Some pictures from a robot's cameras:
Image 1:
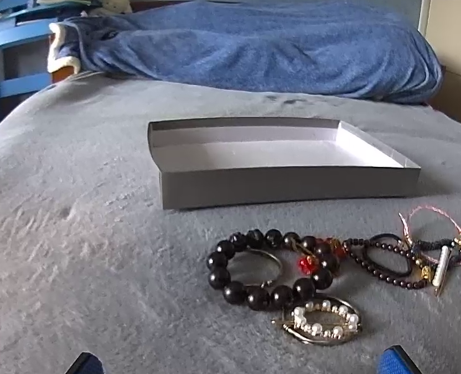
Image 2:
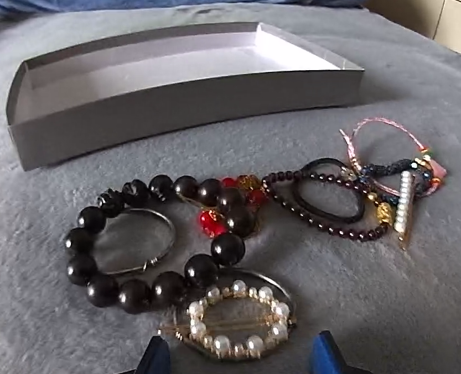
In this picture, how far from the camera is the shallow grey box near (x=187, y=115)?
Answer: 234 mm.
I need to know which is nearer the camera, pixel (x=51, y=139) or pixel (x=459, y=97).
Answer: Pixel (x=51, y=139).
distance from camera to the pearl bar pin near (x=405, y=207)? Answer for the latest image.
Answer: 181 mm.
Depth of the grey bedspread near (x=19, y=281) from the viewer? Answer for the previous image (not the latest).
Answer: 200 mm.
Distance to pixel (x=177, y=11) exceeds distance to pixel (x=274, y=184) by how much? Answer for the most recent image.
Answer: 464 mm.
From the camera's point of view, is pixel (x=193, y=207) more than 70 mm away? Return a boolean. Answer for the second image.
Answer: True
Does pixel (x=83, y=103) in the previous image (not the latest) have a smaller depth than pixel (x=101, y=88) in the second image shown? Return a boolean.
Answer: False
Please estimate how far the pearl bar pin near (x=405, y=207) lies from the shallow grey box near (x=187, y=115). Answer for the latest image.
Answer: 153 mm.
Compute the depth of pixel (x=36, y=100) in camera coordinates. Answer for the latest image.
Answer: 293 mm.
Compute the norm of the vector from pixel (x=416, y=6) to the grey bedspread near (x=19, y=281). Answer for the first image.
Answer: 2453 mm.
